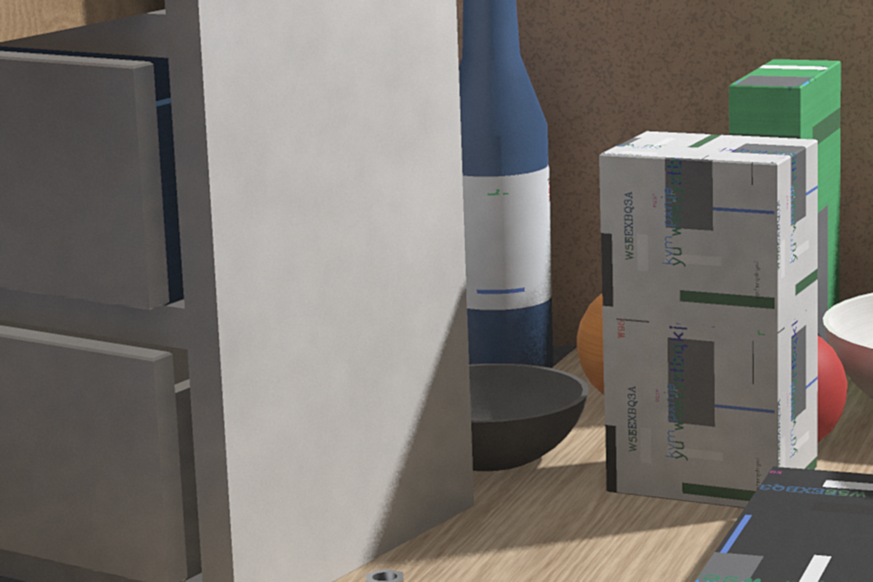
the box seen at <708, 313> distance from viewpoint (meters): 1.097
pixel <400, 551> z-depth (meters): 1.074
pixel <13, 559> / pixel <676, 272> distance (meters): 0.326
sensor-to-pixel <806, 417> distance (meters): 1.133
